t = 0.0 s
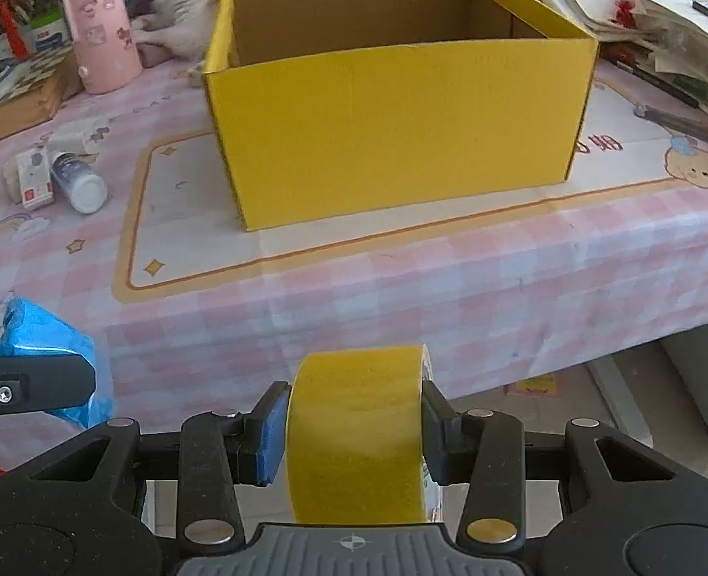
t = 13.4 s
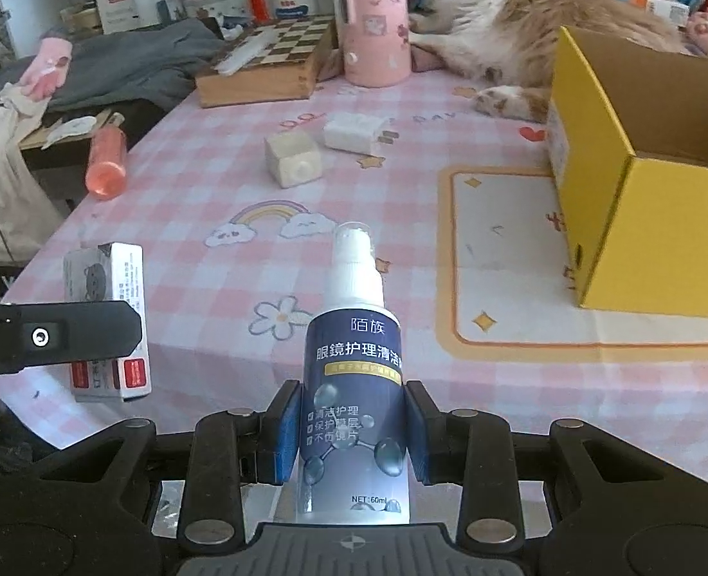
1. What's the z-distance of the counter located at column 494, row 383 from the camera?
25.7 cm
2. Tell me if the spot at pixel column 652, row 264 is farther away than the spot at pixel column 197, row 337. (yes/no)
no
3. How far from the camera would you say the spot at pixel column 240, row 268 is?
34.1 cm
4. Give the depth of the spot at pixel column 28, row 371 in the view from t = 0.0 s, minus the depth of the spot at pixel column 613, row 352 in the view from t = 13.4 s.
-13.7 cm
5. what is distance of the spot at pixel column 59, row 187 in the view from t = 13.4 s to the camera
63.2 cm
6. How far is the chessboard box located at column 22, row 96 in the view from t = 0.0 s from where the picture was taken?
47.1 cm
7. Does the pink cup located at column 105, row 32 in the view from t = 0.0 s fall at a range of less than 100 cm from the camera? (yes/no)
yes
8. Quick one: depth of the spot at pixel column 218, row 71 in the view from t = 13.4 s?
51.3 cm
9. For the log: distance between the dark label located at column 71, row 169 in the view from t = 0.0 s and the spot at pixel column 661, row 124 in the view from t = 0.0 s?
55.2 cm
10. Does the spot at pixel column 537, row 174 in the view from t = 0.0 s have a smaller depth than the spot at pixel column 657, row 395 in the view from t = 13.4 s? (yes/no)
no
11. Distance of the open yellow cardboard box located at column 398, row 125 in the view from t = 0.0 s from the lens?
26.9 cm
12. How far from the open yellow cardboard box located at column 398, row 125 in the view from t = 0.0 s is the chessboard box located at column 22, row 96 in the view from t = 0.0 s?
51.4 cm
